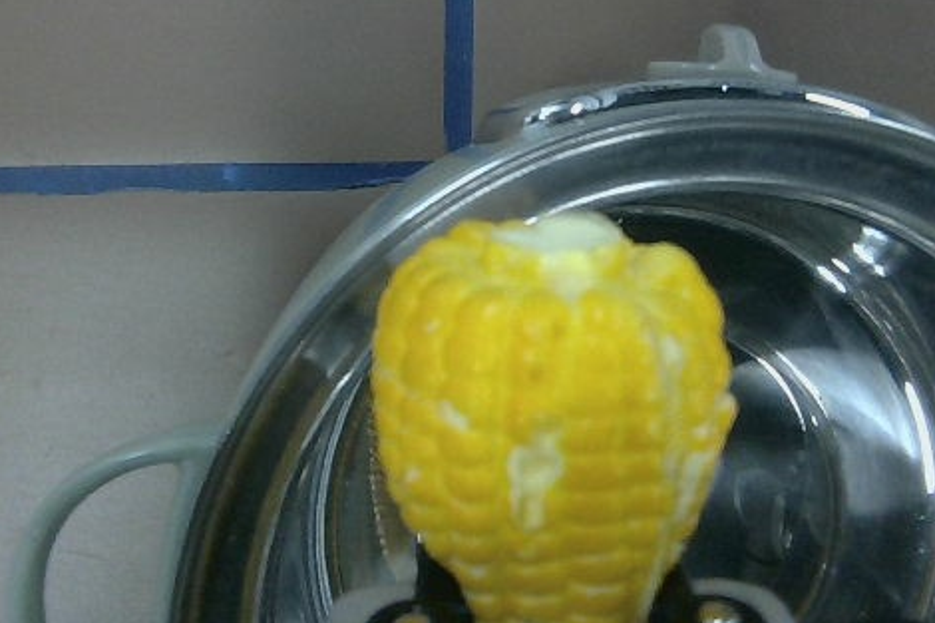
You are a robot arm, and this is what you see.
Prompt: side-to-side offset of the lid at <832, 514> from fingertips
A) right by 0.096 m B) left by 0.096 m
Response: A

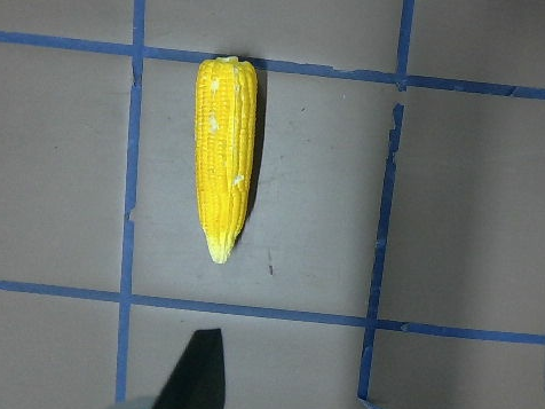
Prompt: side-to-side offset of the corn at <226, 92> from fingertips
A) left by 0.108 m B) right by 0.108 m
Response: A

